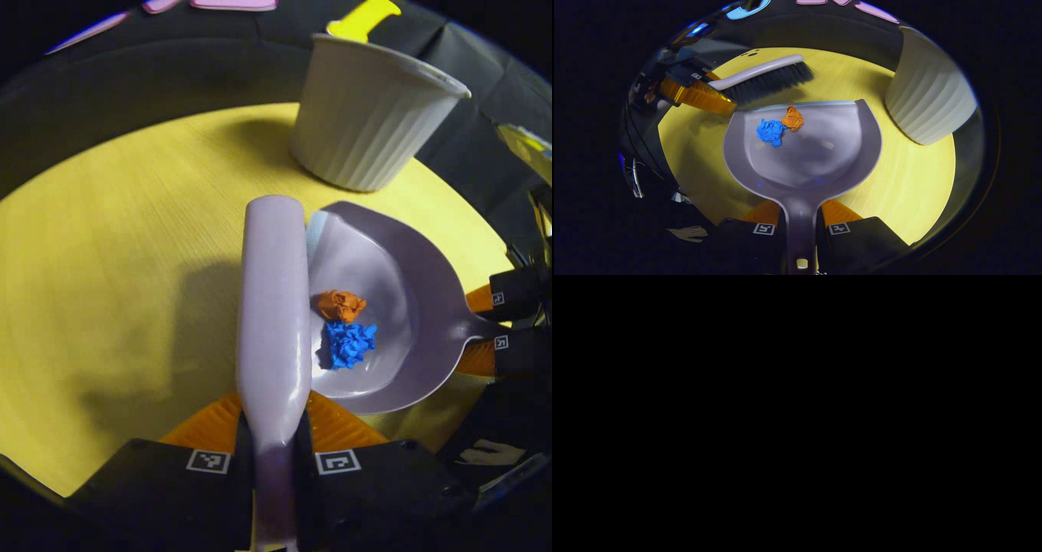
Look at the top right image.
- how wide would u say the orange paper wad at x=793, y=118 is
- 0.028 metres
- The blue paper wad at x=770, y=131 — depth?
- 0.159 metres
